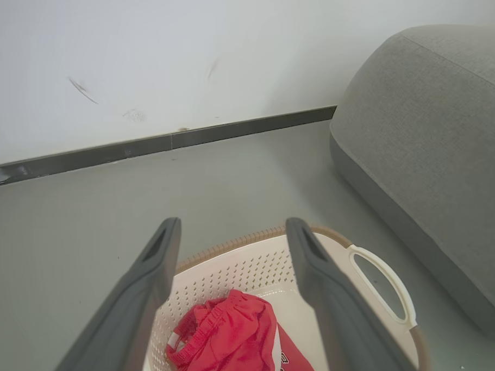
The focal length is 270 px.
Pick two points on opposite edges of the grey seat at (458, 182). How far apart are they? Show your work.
True span ≈ 45.3 cm
Opposite edges: (458, 25), (458, 303)
Apparent span = 303 - 25 = 278 px
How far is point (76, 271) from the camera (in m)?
0.426
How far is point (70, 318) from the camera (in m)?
0.379
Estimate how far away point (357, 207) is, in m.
0.576
